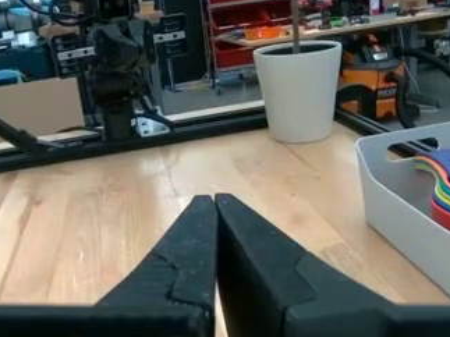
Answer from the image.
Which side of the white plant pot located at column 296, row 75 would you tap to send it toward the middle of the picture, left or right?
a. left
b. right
b. right
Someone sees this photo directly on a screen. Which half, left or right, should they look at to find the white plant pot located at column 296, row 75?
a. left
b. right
b. right
